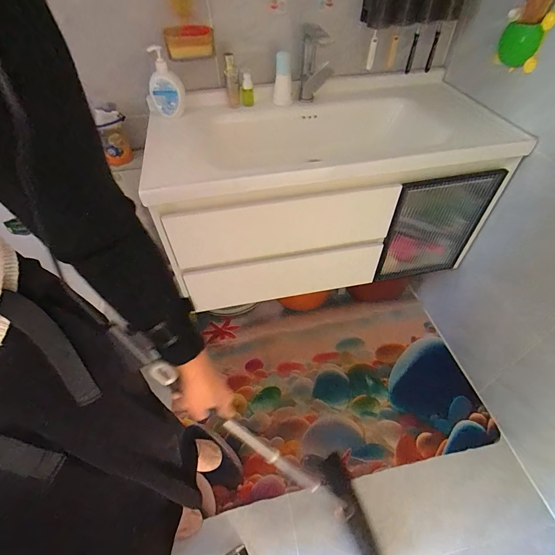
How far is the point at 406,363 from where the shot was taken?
1311 mm

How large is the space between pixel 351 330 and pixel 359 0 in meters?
1.17

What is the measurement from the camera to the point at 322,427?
3.792 ft

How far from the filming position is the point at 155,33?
35.15 inches

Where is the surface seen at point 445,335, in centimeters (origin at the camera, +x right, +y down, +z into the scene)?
(74.1, 25.8, 139.6)

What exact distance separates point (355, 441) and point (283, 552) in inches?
15.48

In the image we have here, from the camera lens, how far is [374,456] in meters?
1.08

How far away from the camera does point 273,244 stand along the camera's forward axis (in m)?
0.94

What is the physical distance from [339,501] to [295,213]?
882 mm

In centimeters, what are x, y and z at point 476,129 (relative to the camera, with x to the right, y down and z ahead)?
(56.9, -42.4, 90.3)

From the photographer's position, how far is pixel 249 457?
1.08m

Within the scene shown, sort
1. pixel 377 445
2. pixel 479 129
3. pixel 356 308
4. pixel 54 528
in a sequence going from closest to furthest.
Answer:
pixel 54 528 → pixel 479 129 → pixel 377 445 → pixel 356 308

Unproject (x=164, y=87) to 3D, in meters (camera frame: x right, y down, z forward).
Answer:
(-0.330, -0.558, 0.927)

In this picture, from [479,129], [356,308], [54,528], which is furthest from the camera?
[356,308]

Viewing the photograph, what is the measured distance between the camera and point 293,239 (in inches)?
36.98

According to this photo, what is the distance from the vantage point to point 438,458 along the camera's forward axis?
1.10 m

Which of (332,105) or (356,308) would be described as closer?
(332,105)

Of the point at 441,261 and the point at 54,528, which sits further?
the point at 441,261

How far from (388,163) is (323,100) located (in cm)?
45.4

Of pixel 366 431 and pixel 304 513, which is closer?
pixel 304 513

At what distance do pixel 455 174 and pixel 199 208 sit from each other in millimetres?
698

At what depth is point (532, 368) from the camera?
101.4 cm

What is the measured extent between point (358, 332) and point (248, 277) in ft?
2.12
